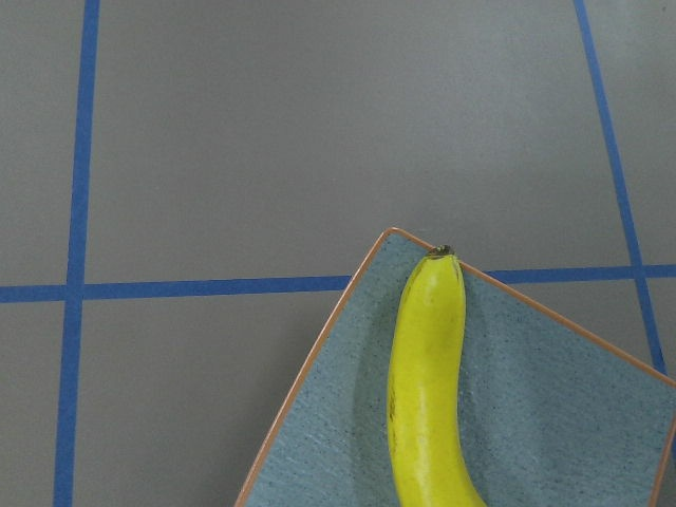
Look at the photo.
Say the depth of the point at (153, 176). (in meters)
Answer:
Approximately 0.332 m.
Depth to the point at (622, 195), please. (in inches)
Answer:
Approximately 15.6 in.
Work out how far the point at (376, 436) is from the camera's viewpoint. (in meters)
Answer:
Approximately 0.275 m.
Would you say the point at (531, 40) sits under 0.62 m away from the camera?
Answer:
Yes.
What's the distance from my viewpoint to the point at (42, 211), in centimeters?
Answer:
Approximately 31.4 cm.
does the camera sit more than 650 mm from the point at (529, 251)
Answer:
No.
